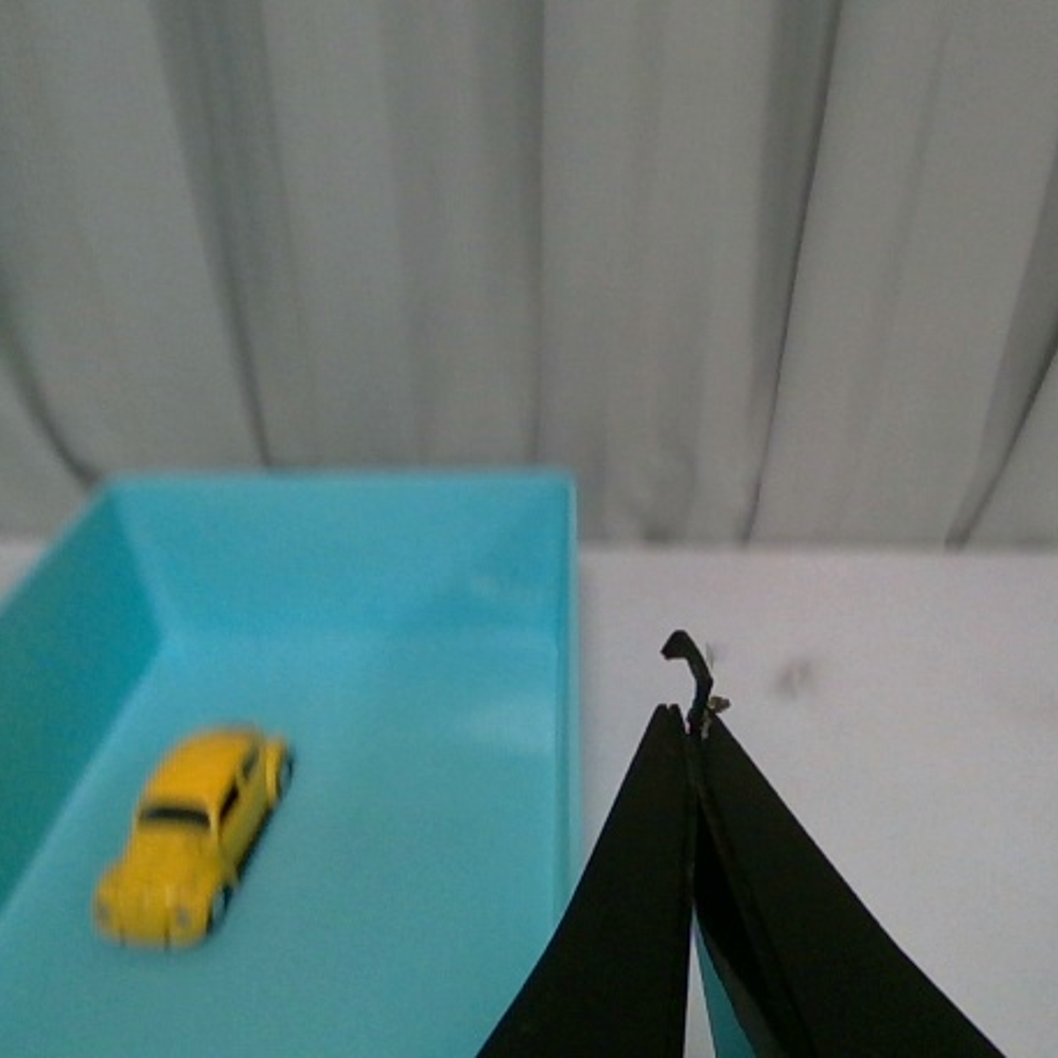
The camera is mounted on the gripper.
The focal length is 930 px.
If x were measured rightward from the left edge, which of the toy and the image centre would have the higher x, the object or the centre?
the centre
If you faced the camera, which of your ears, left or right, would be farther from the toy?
left
